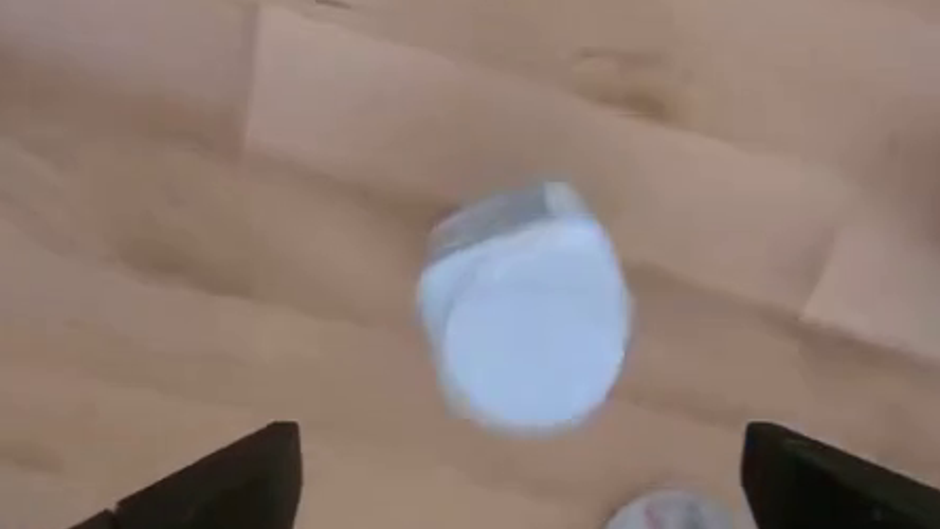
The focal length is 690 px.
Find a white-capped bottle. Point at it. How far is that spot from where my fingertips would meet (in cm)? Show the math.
Where the fingertips would meet: pixel (533, 448), depth ≈ 10.9 cm
White-capped bottle: pixel (523, 326), depth ≈ 14.6 cm
Ahead = object depth - fingertip depth = 14.6 - 10.9 = 3.7 cm
Right of the fingertips ≈ 0.2 cm
Down from the fingertips ≈ -1.9 cm
Total distance = sqrt(ahead^2 + right^2 + down^2) = sqrt(3.7^2 + 0.2^2 + (-1.9)^2) = 4.2 cm
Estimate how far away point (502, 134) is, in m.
0.21
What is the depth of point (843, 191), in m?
0.21
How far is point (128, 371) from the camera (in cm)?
24.5
